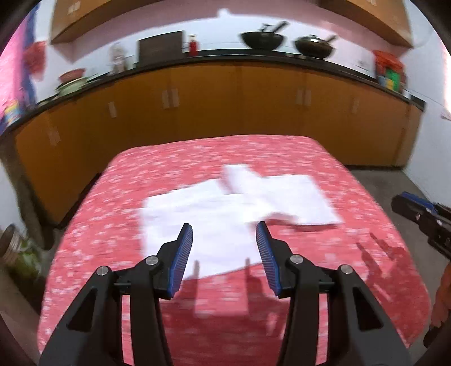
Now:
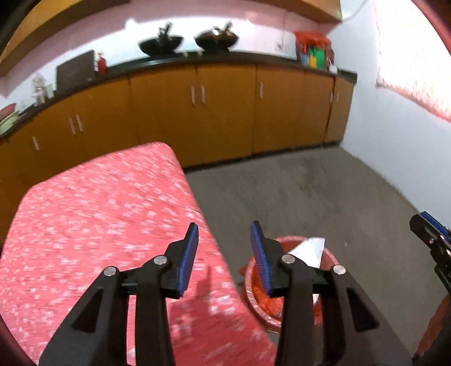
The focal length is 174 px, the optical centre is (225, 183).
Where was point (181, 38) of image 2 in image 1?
[282, 39]
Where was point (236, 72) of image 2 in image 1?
[336, 83]
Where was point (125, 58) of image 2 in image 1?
[218, 46]
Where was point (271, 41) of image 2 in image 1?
[353, 57]
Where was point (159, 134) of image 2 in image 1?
[262, 127]
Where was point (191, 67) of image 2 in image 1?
[299, 69]
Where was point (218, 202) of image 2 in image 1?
hidden
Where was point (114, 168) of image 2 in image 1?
[275, 149]
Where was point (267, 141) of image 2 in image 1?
[349, 154]
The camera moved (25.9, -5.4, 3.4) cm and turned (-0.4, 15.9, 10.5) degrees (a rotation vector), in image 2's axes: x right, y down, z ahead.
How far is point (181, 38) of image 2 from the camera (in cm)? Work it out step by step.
Match in image 1: (282, 39)
Lens distortion: too large to triangulate
Depth ≈ 81.1 cm
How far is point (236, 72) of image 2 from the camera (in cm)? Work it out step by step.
Match in image 1: (336, 83)
Lens distortion: too large to triangulate
Depth ≈ 87.9 cm
